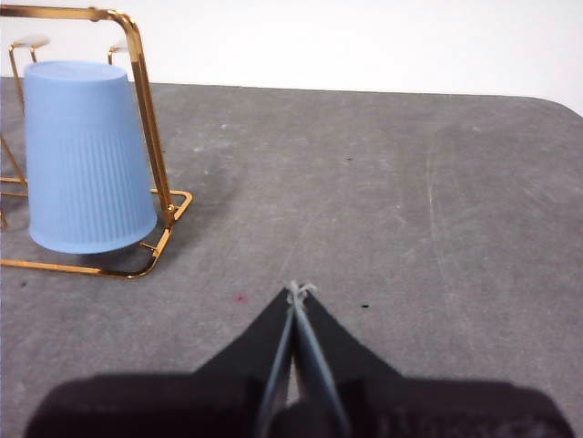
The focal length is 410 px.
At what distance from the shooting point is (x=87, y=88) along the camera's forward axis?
0.762ft

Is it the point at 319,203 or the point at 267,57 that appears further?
the point at 267,57

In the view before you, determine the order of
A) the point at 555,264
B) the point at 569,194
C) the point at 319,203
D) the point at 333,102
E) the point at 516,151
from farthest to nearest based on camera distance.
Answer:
the point at 333,102, the point at 516,151, the point at 569,194, the point at 319,203, the point at 555,264

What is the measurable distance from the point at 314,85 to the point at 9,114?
18.48 inches

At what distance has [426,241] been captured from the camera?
0.359 m

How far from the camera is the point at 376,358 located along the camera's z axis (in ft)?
0.289

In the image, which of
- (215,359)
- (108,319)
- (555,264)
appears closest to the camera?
(215,359)

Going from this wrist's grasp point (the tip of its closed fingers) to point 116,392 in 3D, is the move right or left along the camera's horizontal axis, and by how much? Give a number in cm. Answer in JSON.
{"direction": "left", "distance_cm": 2.4}

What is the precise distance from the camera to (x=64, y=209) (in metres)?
0.256

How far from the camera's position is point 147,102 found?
0.969 ft

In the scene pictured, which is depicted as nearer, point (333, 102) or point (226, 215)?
point (226, 215)

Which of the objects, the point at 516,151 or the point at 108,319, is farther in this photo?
the point at 516,151

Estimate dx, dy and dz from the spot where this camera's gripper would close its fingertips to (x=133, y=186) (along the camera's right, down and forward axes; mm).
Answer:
(-109, -46, 137)

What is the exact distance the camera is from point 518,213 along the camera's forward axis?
1.319ft

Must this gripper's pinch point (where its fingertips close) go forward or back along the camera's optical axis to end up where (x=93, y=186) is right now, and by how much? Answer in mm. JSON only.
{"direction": "forward", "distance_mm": 120}

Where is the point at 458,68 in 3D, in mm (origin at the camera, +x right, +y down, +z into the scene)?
(272, -253, 704)

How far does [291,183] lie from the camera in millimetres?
438

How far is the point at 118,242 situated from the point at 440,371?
220 mm

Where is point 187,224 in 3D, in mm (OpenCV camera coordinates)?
(-101, 6, 370)

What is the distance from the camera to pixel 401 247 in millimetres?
350

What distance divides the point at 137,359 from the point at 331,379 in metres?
0.209

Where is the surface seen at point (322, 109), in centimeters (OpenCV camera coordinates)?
(3.8, -17.0, 64.4)

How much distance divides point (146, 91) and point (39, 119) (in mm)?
78

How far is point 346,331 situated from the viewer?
10.0cm

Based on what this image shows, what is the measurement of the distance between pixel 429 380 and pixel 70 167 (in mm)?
248

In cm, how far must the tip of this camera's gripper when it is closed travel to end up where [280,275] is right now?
18.5

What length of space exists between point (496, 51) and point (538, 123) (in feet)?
0.513
